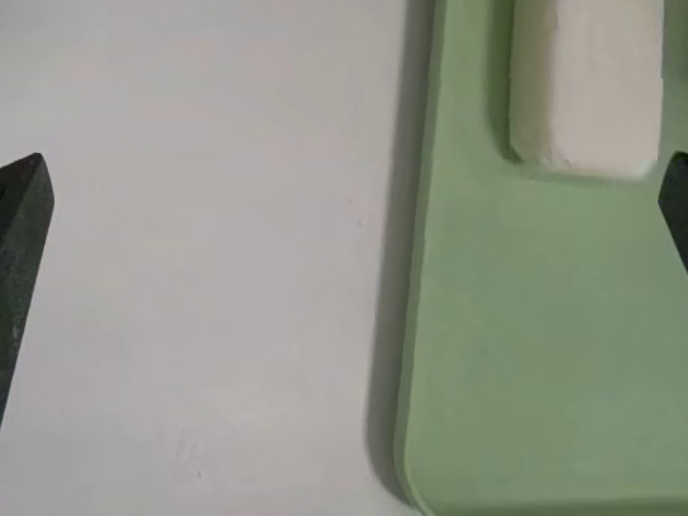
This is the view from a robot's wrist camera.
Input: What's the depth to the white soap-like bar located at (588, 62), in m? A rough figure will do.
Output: 0.31 m.
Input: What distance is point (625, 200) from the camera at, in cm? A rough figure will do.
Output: 36 cm.
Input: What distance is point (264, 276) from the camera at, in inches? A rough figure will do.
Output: 11 in.
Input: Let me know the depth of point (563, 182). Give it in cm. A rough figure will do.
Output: 34 cm.
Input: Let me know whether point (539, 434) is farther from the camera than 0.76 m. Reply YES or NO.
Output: NO.
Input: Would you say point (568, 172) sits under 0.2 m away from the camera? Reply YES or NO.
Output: NO.
